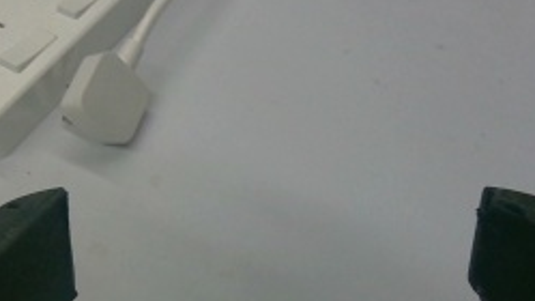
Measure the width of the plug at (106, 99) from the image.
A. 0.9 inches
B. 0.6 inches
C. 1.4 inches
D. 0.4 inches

C

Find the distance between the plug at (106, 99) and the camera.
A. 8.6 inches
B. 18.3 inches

A

